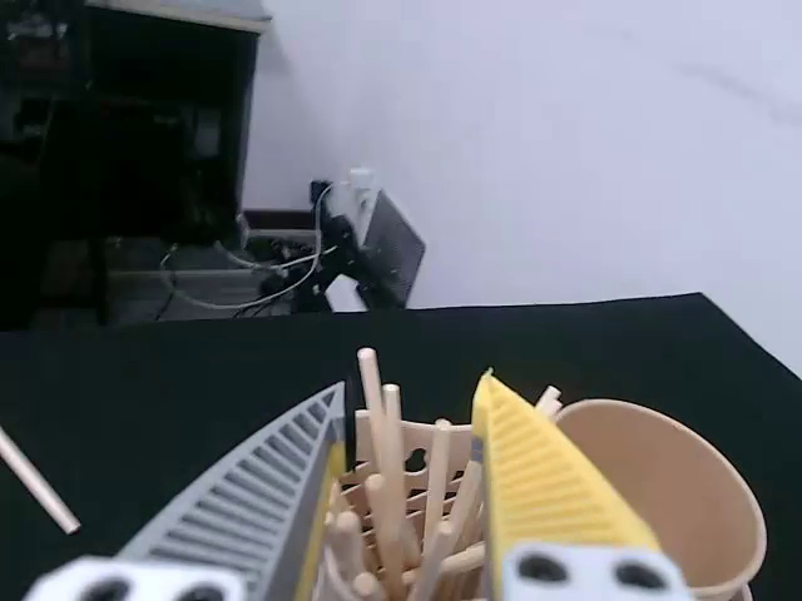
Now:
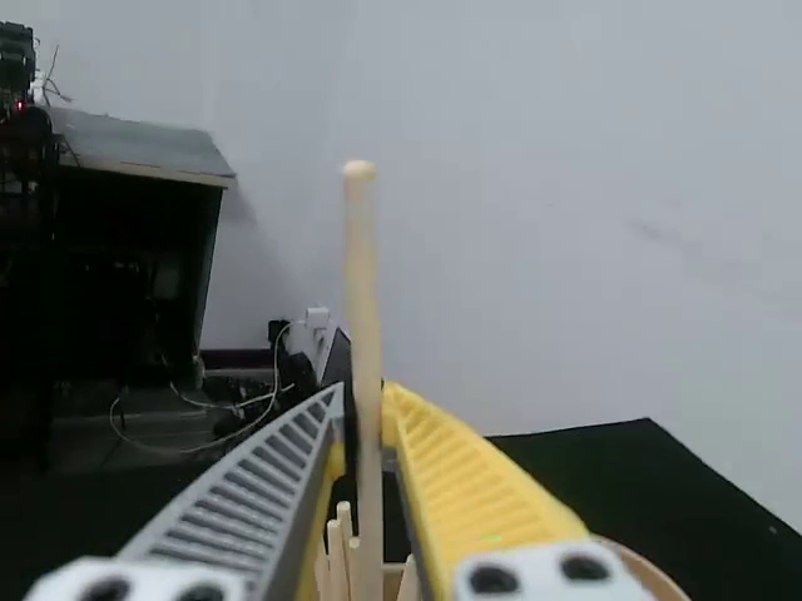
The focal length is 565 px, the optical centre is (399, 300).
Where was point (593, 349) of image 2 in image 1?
[650, 217]
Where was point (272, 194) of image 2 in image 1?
[311, 41]
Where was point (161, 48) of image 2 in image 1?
out of view
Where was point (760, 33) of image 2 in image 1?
out of view
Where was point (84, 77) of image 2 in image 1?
out of view
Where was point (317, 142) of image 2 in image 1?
out of view
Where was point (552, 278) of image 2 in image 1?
[613, 138]
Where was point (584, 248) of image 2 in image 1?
[654, 104]
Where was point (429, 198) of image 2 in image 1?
[482, 45]
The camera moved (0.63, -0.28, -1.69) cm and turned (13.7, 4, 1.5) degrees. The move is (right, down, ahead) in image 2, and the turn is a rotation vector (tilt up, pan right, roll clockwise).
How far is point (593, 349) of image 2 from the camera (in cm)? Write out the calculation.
Match in image 1: (650, 217)
Lens distortion: small
With the camera's turn undone = (650, 217) rotated by (-13.7, -4, -1.5) degrees = (602, 347)
Disparity in x = 602 - 593 = 9 px, too small to triangulate
Estimated depth ≈ 82.4 cm
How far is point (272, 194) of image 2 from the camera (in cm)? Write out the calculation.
Match in image 1: (311, 41)
Lens distortion: small
With the camera's turn undone = (311, 41) rotated by (-13.7, -4, -1.5) degrees = (273, 191)
Disparity in y = 191 - 194 = -3 px, too small to triangulate
Estimated depth ≈ 158.6 cm
